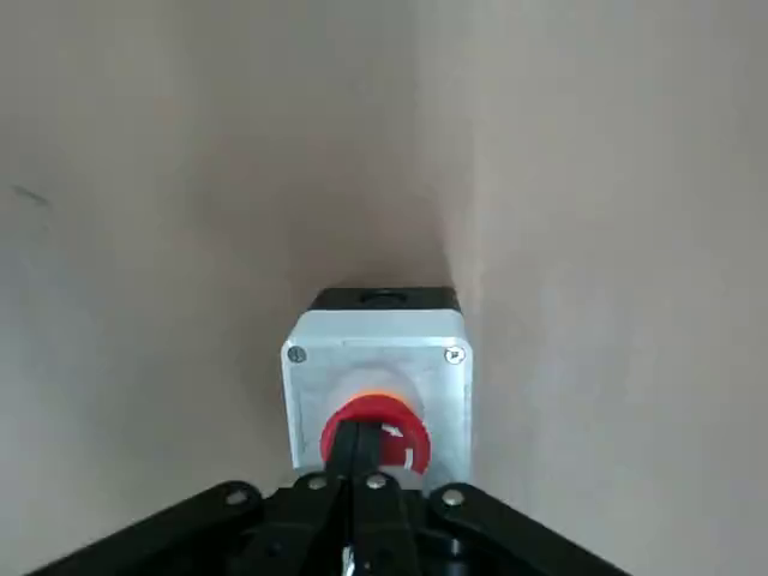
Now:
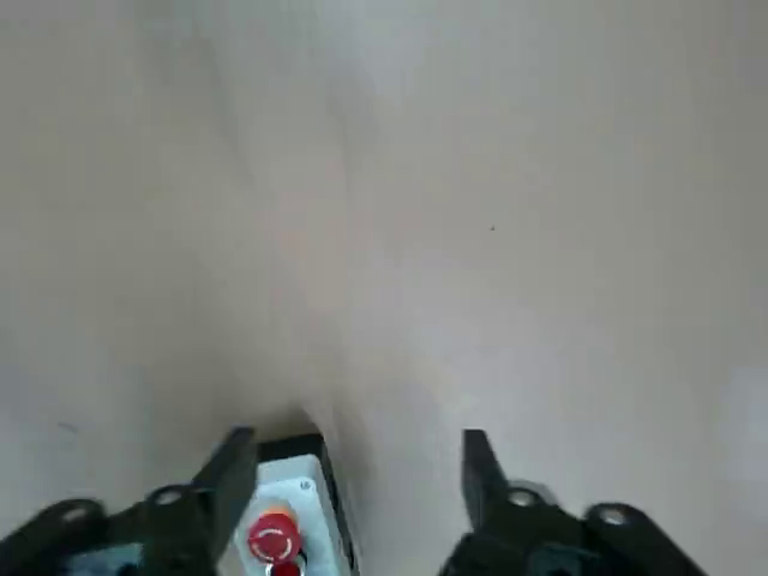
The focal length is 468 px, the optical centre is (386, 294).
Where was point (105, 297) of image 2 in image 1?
out of view
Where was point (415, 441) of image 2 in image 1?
[616, 339]
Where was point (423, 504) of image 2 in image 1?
[590, 452]
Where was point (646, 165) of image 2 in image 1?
out of view
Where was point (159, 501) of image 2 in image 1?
on the gripper
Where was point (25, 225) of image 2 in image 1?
out of view
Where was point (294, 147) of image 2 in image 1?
out of view
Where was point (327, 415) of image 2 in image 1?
[475, 260]
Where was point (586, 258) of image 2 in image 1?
out of view
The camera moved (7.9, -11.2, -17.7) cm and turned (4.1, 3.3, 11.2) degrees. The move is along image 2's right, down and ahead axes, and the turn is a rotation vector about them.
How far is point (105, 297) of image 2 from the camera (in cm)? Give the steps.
Same point in image 1: out of view, so can't triangulate
Depth by eye ≈ 37.4 cm
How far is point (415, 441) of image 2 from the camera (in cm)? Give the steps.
Same point in image 1: (616, 339)
Lens distortion: small
With the camera's turn undone = (616, 339) rotated by (-4.1, -3.3, -11.2) degrees = (592, 329)
Disparity in x = 592 - 415 = 177 px
Pixels from centre = 592 - 386 = 206 px
Depth = (focal length · move right - pixels from centre · move ahead) / disparity = (468 · 7.9 - 206 · (-17.7)) / 177 = (3697.2 - (-3646.2)) / 177 = 7343.4 / 177 = 41.5 cm
